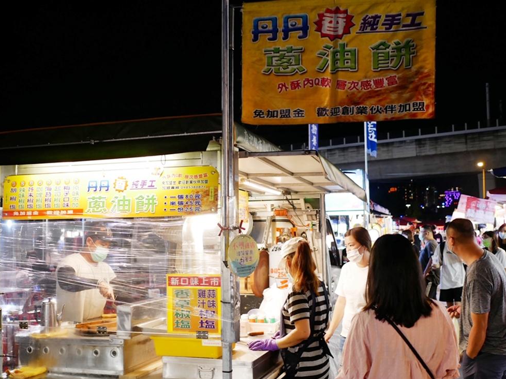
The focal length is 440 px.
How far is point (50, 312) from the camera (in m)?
4.39
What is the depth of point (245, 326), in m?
5.12
